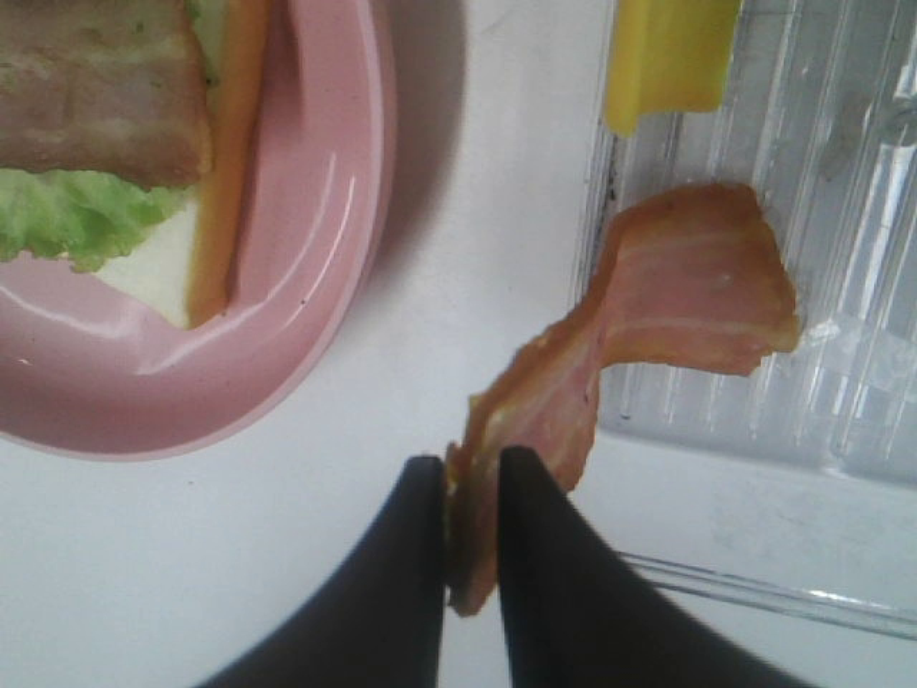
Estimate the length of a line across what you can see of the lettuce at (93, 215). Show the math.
Physical size ≈ 2.8 cm
Opposite edges: (92, 270), (94, 172)
Size in the image = sqrt((94 - 92)^2 + (270 - 172)^2) = 98 px
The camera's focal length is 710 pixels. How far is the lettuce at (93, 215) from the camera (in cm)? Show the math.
Distance from the camera = focal length * physical size / size in the image = 710 * 2.8 / 98 = 20.3 cm
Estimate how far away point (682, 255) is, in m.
0.18
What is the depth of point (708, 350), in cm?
18.6
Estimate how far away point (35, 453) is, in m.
0.27
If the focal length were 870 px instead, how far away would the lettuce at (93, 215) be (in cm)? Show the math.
Distance from the camera = focal length * physical size / size in the image = 870 * 2.8 / 98 = 24.9 cm
